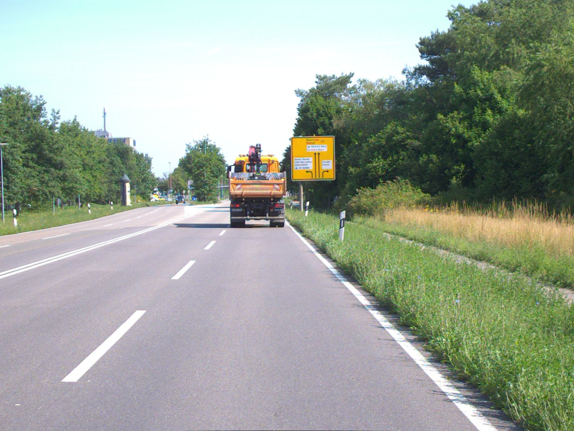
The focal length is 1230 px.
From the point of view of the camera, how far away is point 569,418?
734 centimetres

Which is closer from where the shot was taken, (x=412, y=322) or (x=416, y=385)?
(x=416, y=385)

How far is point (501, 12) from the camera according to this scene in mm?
79447

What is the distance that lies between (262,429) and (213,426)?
32cm

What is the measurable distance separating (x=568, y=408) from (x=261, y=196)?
47506mm

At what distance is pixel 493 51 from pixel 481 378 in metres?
70.3

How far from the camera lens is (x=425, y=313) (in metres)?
12.8

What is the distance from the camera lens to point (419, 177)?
242 feet

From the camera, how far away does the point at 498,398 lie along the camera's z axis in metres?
9.10

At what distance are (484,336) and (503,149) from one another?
57163 mm

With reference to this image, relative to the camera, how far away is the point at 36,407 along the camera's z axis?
8669 millimetres

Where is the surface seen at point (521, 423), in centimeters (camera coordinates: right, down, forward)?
(156, 137, 817)

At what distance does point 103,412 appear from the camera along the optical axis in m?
8.48

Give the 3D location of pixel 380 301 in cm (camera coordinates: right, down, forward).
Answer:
(131, 120, 1729)

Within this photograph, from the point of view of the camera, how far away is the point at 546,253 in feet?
79.1

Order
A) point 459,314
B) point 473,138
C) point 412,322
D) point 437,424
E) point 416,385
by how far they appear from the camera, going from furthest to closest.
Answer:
point 473,138, point 412,322, point 459,314, point 416,385, point 437,424

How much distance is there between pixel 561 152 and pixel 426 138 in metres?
18.0

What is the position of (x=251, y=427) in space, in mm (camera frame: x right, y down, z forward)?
(-234, 1378, 8072)

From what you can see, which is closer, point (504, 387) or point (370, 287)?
point (504, 387)

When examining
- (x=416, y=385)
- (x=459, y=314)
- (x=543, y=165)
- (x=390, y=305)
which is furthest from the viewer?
(x=543, y=165)

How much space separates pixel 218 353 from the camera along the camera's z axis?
1155 cm

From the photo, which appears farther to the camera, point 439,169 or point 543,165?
point 439,169

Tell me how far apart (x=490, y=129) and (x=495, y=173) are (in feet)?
23.5
